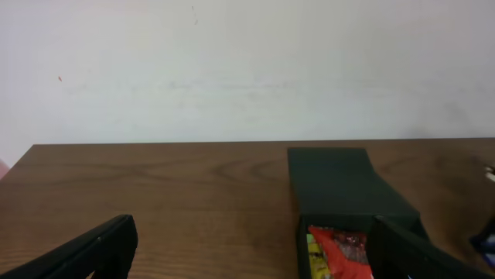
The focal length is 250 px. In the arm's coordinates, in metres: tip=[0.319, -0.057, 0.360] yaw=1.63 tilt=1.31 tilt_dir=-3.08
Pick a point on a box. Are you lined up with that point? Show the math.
Box: pixel (344, 194)
Where the gripper would land, going straight down: below the image
Gap right in the image ≈ 0.183 m
Gap up in the image ≈ 0.250 m
Image right, in the arm's axes = (cos(yaw), sin(yaw)) = (cos(1.63), sin(1.63)) = (-0.059, 0.998)
Image up, in the arm's axes = (-sin(yaw), cos(yaw)) = (-0.998, -0.059)
Move = gap right × image right + gap up × image up = 0.183 × (-0.059, 0.998) + 0.250 × (-0.998, -0.059) = (-0.260, 0.168) m
Goal = tip + move = (0.319, -0.057) + (-0.260, 0.168) = (0.059, 0.111) m
Length of the move = √((-0.260)² + 0.168²) = 0.310 m
Lined up (within 0.02 m)? 0.310 ≥ 0.02, so no
